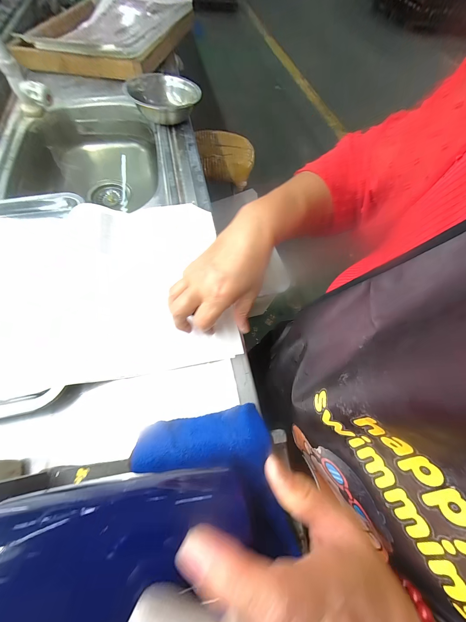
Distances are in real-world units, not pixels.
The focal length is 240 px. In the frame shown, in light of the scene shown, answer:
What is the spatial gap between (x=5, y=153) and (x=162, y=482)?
71.7 cm

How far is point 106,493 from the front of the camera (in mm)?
165

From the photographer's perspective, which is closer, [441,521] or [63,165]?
[441,521]

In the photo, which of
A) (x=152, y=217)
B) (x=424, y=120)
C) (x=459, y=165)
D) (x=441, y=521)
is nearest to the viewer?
(x=441, y=521)

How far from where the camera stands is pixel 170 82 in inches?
23.17

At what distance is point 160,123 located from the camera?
0.560m

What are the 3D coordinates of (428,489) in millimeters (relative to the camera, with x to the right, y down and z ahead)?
(122, 110, 147)

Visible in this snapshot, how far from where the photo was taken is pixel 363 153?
0.882 ft

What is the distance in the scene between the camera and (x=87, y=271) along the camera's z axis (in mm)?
382

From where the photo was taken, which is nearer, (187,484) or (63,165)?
(187,484)

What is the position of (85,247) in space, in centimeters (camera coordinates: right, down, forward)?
(-24.2, -10.4, 38.7)

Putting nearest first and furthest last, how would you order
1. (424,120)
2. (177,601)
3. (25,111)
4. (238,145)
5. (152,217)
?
1. (177,601)
2. (424,120)
3. (152,217)
4. (25,111)
5. (238,145)

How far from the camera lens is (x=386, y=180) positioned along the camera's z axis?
0.229 metres

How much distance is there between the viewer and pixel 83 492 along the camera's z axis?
163 mm

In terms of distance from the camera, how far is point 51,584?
0.127m

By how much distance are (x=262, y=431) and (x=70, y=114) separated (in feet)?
2.777

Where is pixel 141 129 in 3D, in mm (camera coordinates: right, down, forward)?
(-264, -522, 683)

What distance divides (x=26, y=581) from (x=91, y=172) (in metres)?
0.820

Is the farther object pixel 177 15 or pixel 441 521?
pixel 177 15

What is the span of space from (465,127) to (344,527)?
0.272m

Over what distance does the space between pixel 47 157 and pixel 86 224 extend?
430mm

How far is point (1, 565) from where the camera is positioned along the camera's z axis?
0.424ft

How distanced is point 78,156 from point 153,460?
2.553 ft
